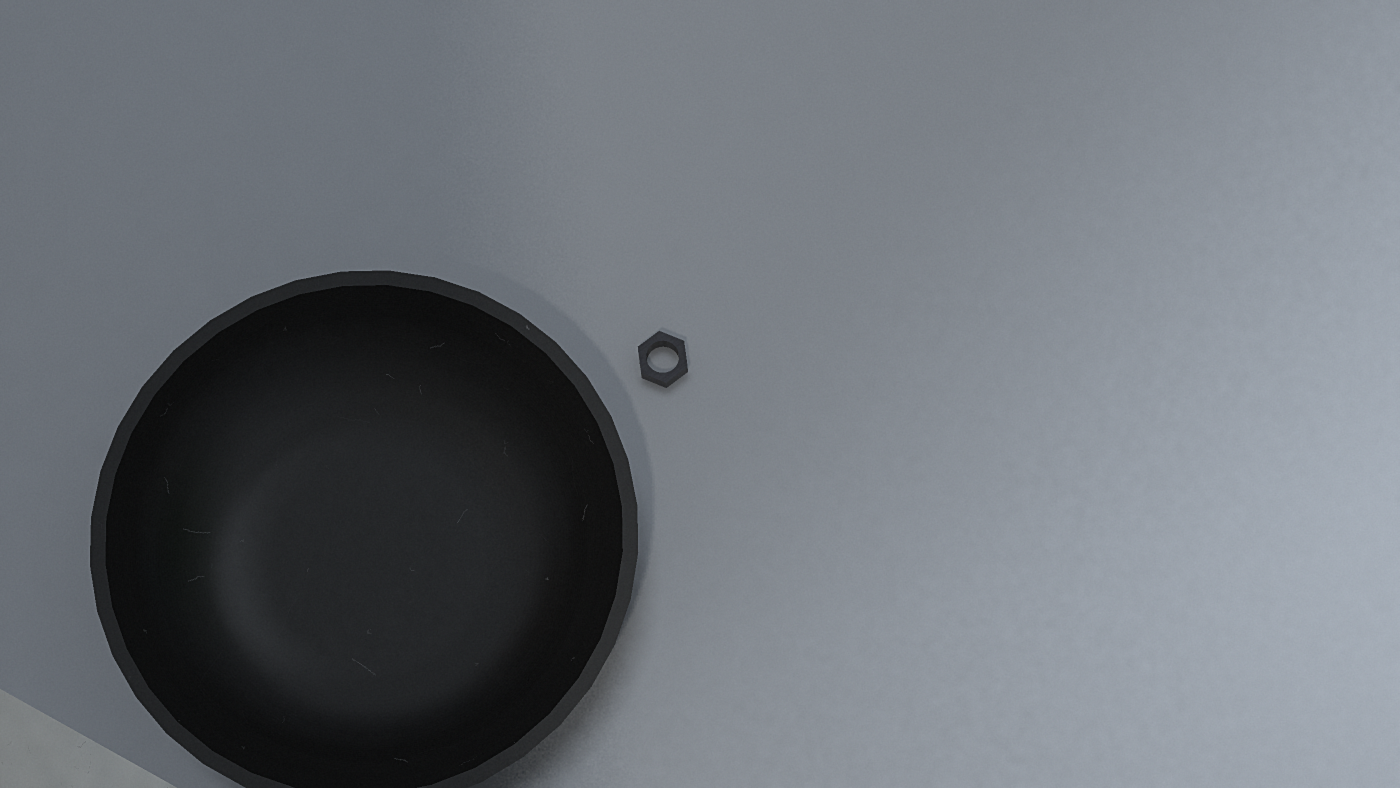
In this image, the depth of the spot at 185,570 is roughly 23.4 inches.
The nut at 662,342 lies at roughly 24.1 inches from the camera.
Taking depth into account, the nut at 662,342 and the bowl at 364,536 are 2.9 inches apart.
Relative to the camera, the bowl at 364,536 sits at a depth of 23.7 inches.
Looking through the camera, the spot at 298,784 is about 22.4 inches away.
